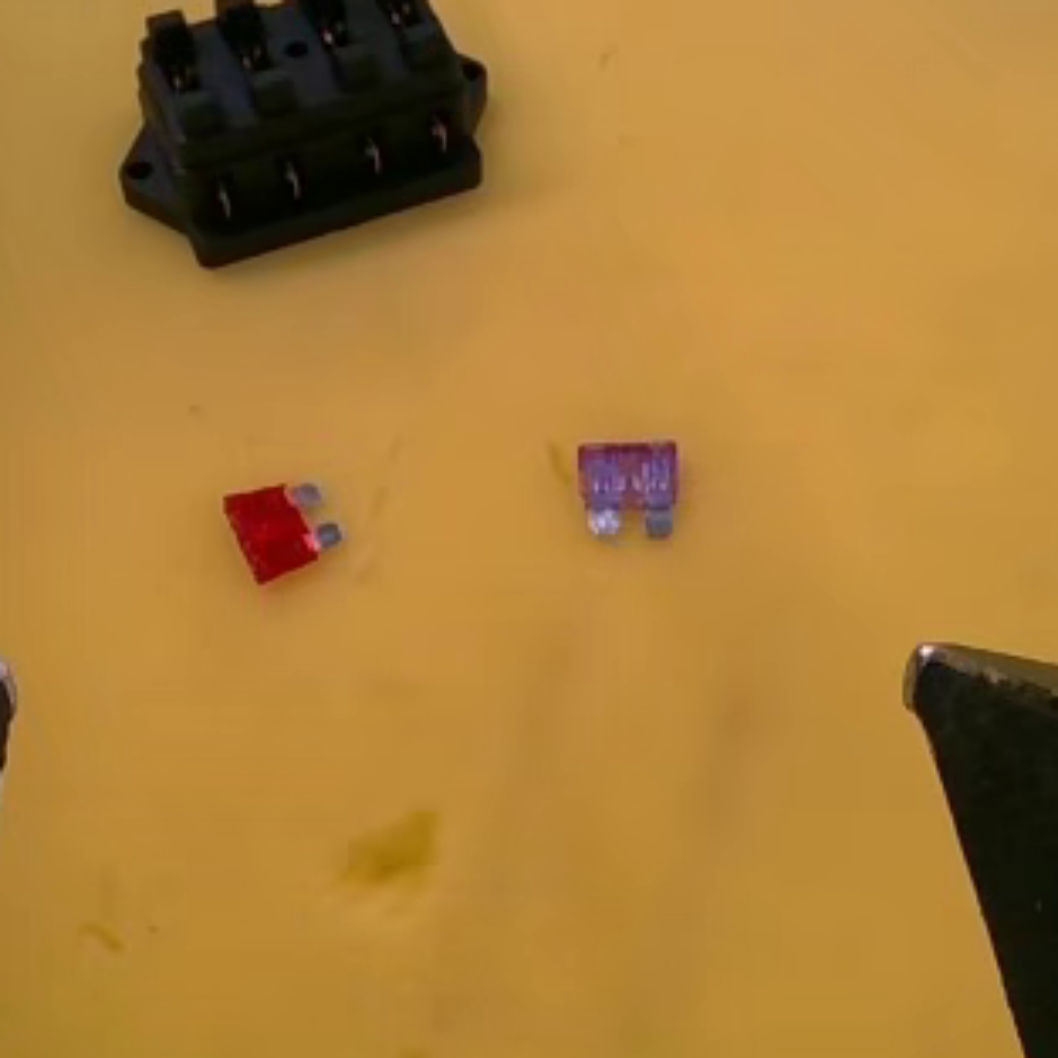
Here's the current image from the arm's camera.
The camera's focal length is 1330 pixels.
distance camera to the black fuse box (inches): 10.5
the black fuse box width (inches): 2.0
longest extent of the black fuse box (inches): 3.1
